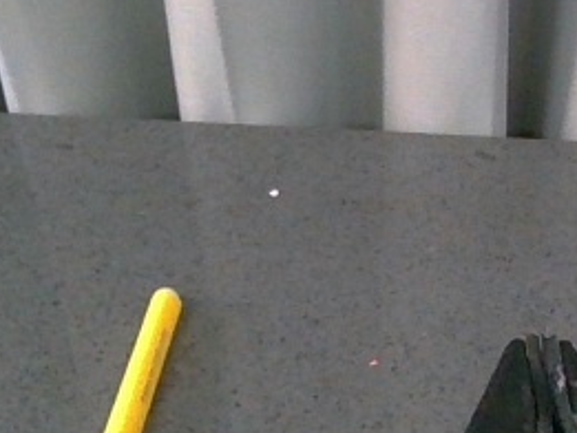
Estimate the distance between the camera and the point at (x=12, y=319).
49.0 centimetres
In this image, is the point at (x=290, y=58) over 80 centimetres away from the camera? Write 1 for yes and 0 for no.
0
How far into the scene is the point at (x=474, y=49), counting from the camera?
57.1 centimetres
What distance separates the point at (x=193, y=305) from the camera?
48.5 centimetres
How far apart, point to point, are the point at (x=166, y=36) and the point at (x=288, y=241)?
23.0 centimetres
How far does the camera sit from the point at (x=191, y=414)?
42.2 centimetres
